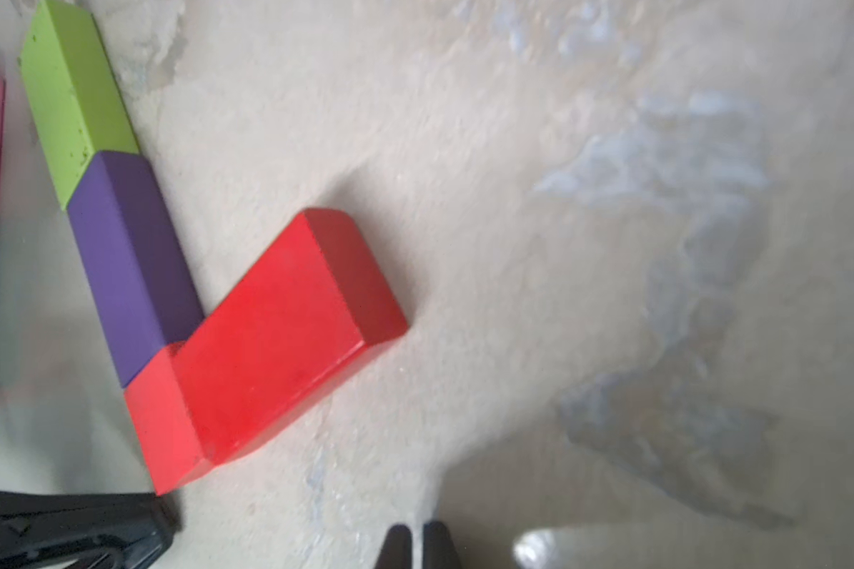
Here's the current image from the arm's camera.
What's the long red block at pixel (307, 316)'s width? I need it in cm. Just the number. 3.1
